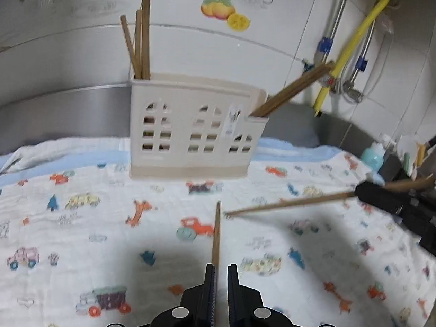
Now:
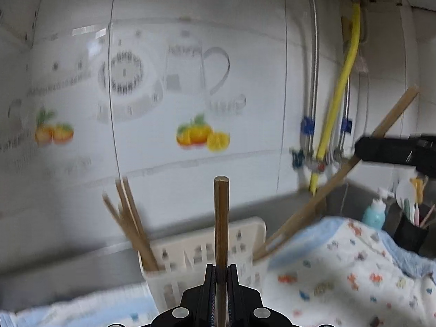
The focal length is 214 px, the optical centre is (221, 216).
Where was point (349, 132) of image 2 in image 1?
[362, 71]
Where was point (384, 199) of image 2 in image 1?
[385, 145]
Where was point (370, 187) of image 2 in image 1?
[372, 133]
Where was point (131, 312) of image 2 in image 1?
[99, 162]
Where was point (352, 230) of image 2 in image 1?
[347, 162]
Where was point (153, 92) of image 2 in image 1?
out of view
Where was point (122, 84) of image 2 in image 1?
out of view
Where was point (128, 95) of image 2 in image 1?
out of view
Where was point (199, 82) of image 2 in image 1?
out of view
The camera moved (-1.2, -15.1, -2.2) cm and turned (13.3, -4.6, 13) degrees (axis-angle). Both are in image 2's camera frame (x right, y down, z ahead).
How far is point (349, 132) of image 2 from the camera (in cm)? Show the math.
Match in image 1: (362, 71)
Lens distortion: too large to triangulate
Depth ≈ 44.2 cm
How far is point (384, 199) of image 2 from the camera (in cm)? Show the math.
Match in image 1: (385, 145)
Lens distortion: too large to triangulate
Depth ≈ 47.5 cm
